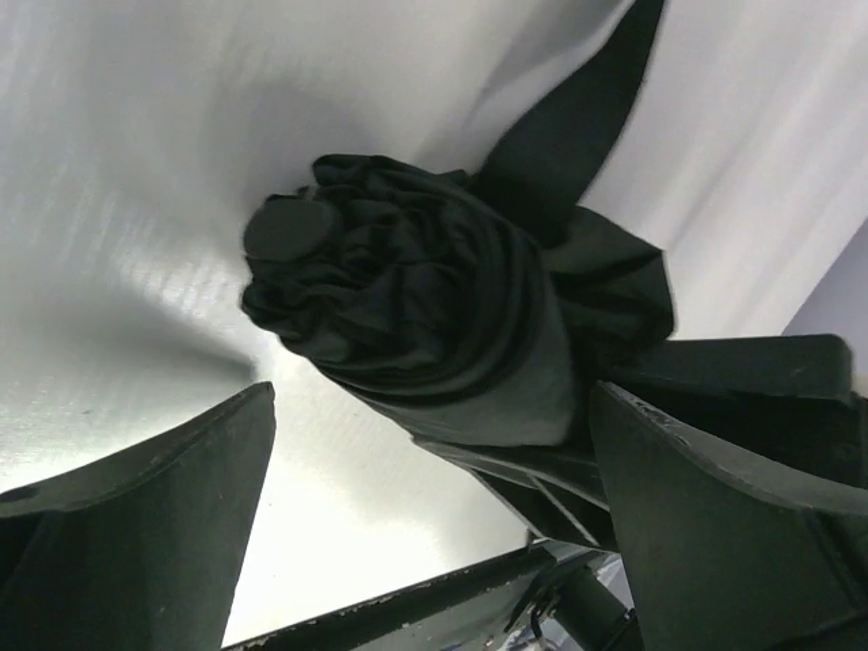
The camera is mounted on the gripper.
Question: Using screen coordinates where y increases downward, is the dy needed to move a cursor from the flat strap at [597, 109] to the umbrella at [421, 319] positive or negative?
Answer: positive

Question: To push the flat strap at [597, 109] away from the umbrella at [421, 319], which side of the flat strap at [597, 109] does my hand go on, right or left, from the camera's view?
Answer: left

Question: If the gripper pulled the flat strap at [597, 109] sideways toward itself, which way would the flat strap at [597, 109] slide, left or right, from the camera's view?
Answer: left

